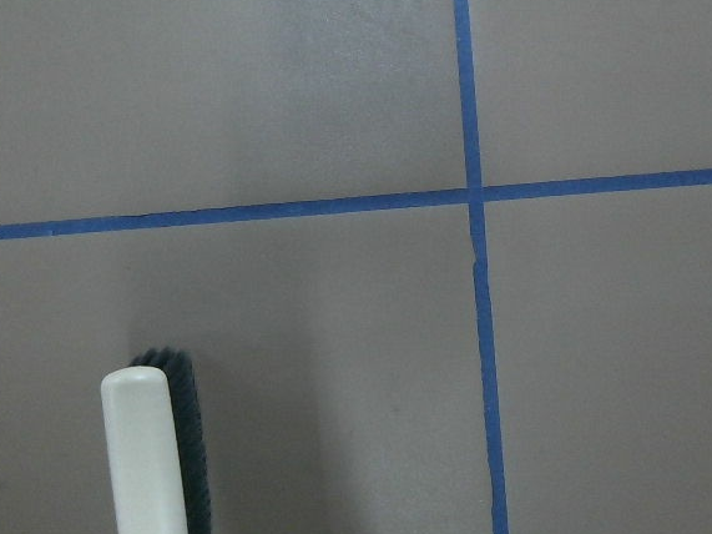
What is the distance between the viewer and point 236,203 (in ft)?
1.272

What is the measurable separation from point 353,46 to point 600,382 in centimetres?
27.6

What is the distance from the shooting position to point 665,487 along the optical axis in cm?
37.5

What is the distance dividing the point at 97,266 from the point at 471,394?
0.265 m

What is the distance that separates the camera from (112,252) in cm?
39.1

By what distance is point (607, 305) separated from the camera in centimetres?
37.7

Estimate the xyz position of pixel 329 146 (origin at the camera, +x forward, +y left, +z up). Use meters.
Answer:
(0.385, 0.018, 0.081)

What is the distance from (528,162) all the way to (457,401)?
0.539 feet

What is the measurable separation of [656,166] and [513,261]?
113mm

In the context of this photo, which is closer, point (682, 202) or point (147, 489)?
point (147, 489)

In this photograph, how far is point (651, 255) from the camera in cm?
37.6

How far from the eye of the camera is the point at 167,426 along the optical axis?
339 mm

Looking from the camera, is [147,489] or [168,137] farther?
[168,137]

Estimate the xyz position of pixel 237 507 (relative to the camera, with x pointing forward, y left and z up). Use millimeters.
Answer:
(386, 79, -159)

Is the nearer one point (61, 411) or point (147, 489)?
point (147, 489)

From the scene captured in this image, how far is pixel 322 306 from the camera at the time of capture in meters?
0.385

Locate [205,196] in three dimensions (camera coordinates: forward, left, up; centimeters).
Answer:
(38.9, 10.1, 4.7)

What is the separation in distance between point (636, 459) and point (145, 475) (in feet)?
1.008

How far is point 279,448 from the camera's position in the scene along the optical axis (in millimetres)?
385

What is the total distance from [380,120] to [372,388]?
0.179 meters

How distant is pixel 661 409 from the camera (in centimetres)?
37.5
